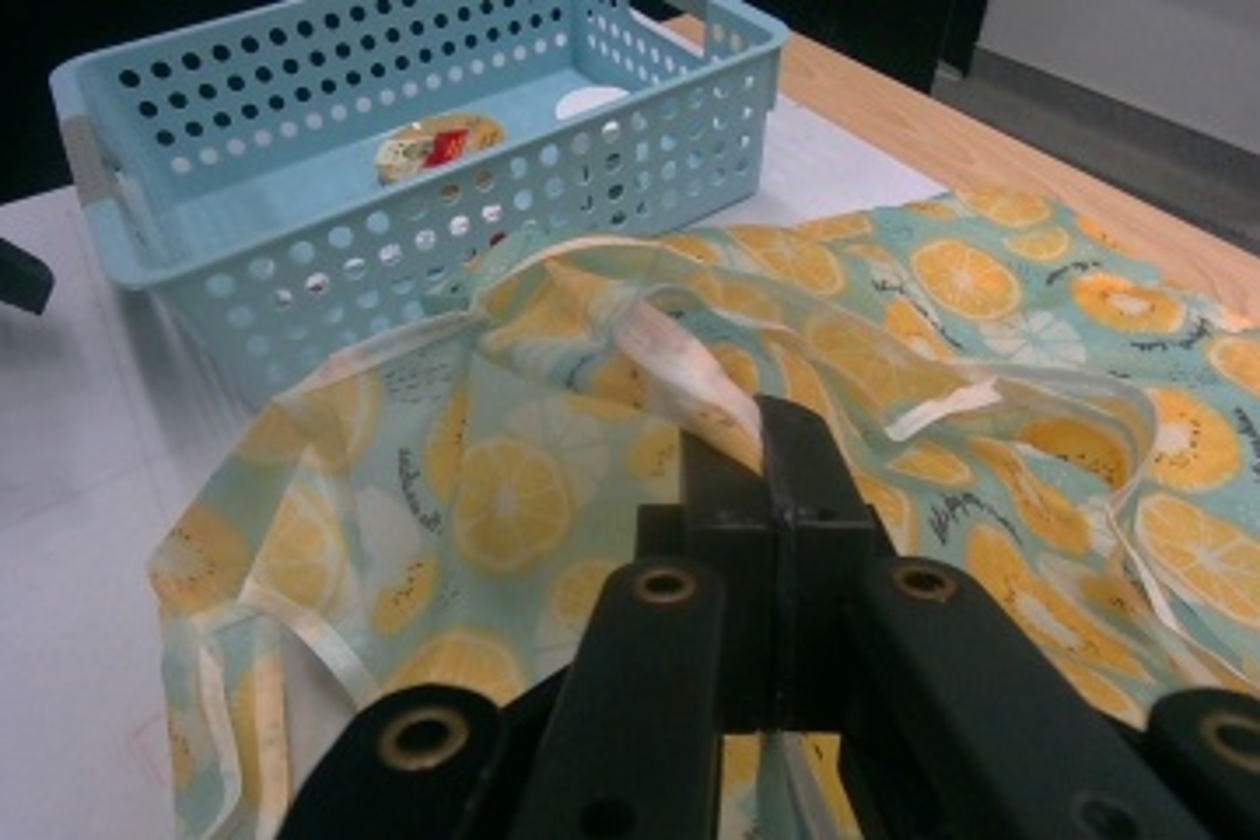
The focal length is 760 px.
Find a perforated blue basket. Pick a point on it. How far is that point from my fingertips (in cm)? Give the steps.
Where the fingertips would meet: at (737, 463), depth ≈ 11.2 cm
Perforated blue basket: at (232, 113), depth ≈ 41.6 cm
Ahead = object depth - fingertip depth = 41.6 - 11.2 = 30.4 cm
Right of the fingertips ≈ -25.4 cm
Down from the fingertips ≈ -17.5 cm
Distance = √(ahead² + right² + down²) = √(30.4² + (-25.4)² + (-17.5)²) = 43.3 cm
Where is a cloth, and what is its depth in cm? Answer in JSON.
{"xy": [1104, 446], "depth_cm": 26.6}
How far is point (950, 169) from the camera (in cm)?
44.1
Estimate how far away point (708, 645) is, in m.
0.06
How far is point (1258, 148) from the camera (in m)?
1.36
